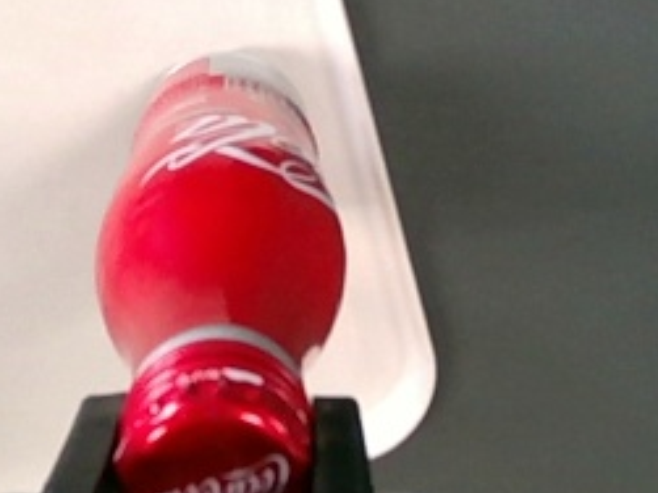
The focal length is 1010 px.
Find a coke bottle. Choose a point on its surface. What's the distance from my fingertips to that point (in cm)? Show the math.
Where the fingertips would meet: pixel (207, 453), depth ≈ 15.5 cm
Coke bottle: pixel (221, 250), depth ≈ 16.9 cm
Ahead = object depth − fingertip depth = 16.9 − 15.5 = 1.4 cm
Right of the fingertips ≈ 0.1 cm
Down from the fingertips ≈ -2.9 cm
Total distance = √(ahead² + right² + down²) = √(1.4² + 0.1² + (-2.9)²) = 3.2 cm
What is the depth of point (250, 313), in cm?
16.0
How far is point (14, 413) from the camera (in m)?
0.342
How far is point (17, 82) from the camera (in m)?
0.316
